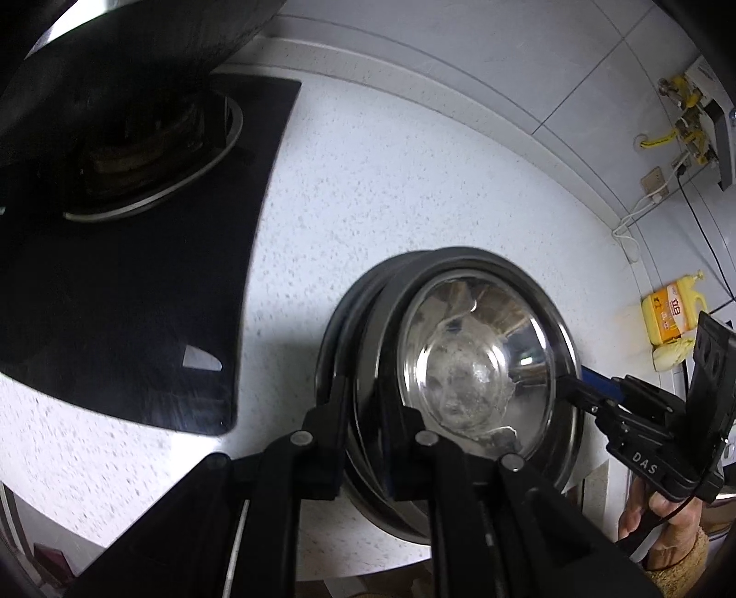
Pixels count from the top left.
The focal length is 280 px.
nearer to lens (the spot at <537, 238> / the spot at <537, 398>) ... spot at <537, 398>
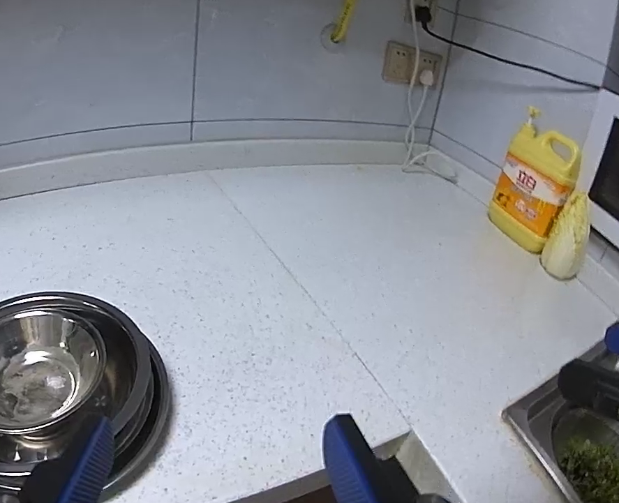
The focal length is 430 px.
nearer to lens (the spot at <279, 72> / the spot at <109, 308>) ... spot at <109, 308>
